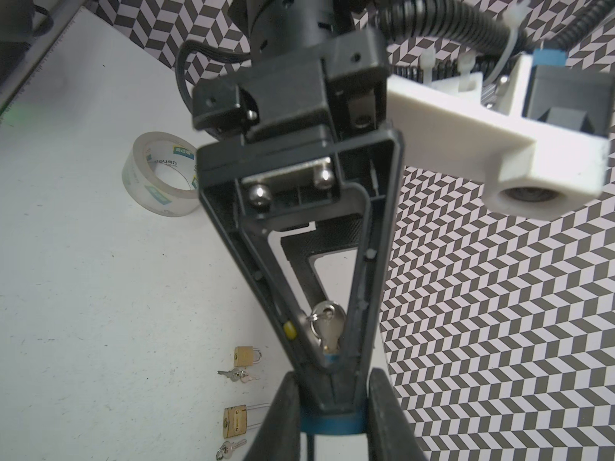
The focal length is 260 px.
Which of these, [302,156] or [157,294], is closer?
[302,156]

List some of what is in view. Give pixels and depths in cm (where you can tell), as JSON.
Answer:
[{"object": "silver key", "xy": [324, 325]}, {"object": "small brass padlock", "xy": [246, 355], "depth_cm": 36.6}, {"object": "clear tape roll", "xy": [163, 179]}, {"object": "blue padlock", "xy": [330, 423], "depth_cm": 7.6}, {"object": "long-shackle brass padlock", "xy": [237, 419], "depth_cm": 31.6}]

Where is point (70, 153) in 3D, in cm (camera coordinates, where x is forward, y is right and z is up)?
(34.3, -28.6, 8.7)

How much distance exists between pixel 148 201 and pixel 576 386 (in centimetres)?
72.8

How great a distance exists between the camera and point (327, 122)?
0.08 metres

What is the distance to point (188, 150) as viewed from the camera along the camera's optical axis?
1.357 feet

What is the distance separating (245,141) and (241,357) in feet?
1.13

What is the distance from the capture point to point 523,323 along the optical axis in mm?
468

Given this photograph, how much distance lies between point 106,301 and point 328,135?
0.33 meters

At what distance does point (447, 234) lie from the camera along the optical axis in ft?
2.11

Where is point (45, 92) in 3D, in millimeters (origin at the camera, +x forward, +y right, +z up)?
(357, -322, 158)

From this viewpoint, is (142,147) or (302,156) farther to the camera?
(142,147)

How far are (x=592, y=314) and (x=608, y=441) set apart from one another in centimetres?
18.6

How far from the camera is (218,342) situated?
1.163 feet

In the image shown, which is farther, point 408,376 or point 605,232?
point 408,376

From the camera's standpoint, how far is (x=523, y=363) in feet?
1.47

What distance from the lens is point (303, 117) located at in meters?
0.08

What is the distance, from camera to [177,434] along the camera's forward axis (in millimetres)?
279
